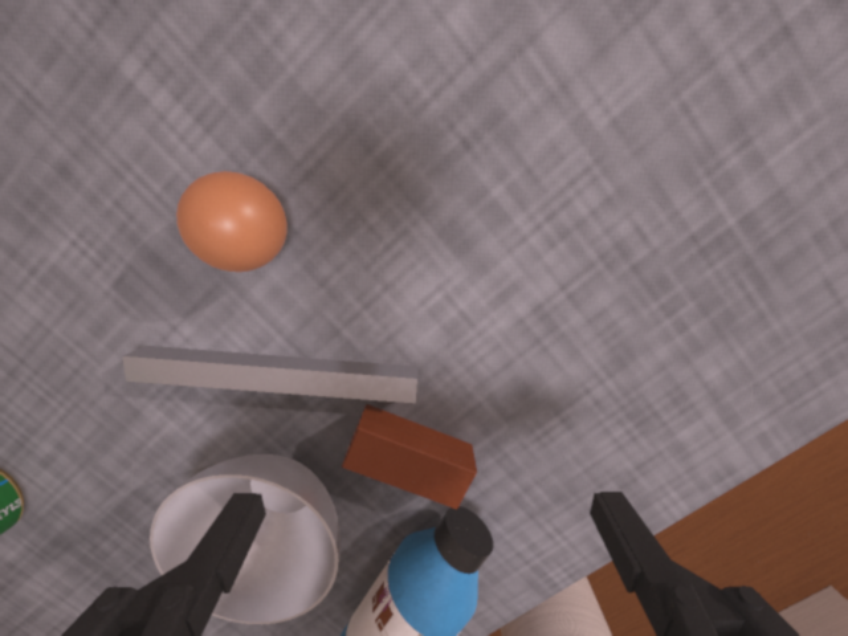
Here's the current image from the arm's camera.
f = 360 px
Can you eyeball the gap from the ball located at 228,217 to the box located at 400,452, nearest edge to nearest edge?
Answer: about 0.090 m
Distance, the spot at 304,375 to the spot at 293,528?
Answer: about 0.106 m
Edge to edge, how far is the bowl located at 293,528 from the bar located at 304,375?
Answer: about 0.032 m
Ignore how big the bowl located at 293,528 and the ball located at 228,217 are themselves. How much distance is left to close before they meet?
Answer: about 0.091 m
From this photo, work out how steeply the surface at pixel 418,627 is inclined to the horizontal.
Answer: about 15°
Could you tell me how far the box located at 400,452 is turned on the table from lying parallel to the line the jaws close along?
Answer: about 23°
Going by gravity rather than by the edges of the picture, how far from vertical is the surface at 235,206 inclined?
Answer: about 55°
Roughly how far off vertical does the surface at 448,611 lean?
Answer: about 60°
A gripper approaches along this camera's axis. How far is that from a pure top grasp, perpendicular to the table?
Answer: about 15°
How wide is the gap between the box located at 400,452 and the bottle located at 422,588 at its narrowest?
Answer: about 0.007 m
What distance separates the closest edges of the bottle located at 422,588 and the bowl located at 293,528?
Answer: about 0.032 m
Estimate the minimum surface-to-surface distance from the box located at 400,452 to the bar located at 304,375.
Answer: about 0.011 m
